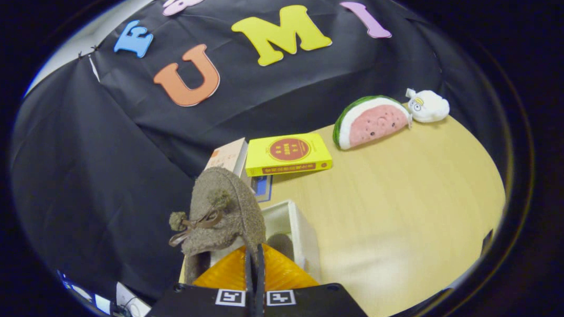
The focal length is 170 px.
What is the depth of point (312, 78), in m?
0.59
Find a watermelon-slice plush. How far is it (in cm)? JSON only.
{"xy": [374, 116], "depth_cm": 40.4}
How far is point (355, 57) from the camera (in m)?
0.47
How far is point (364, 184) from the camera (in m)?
0.40
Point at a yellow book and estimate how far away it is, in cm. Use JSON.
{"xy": [286, 154], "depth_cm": 51.7}
